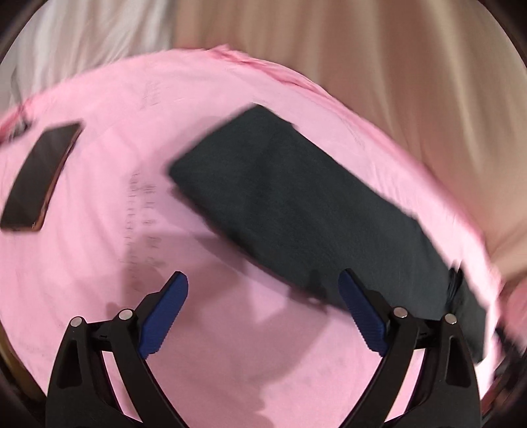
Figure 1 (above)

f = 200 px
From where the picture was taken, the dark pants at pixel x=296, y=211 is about 174 mm away.
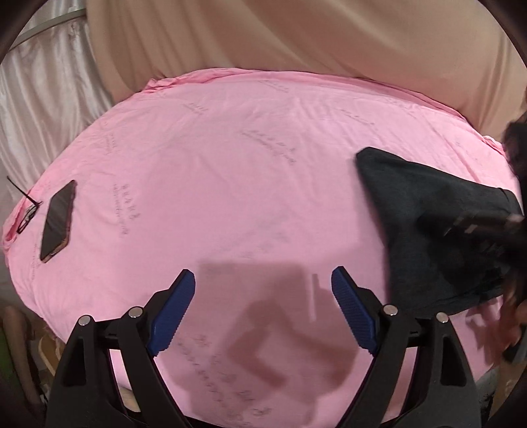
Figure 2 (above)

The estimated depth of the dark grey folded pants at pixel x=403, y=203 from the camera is 190 mm.
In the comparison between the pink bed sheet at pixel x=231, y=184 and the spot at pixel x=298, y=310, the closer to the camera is the spot at pixel x=298, y=310.
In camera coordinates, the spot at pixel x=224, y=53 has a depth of 457 mm.
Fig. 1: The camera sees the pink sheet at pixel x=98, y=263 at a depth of 114 mm.
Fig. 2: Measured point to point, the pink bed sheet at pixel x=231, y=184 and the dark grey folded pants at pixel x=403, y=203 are 204 mm apart.
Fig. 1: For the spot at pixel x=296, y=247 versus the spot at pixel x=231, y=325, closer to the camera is the spot at pixel x=231, y=325.
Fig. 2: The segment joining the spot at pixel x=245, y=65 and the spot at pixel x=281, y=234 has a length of 564 mm.
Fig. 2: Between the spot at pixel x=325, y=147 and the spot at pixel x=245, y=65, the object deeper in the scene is the spot at pixel x=245, y=65.
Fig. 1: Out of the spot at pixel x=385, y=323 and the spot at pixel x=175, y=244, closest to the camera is the spot at pixel x=385, y=323.
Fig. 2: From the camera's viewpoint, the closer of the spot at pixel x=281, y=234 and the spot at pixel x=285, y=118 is the spot at pixel x=281, y=234.
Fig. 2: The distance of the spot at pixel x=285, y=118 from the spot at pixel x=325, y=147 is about 109 mm.
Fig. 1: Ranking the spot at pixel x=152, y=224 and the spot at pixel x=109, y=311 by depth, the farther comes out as the spot at pixel x=152, y=224.
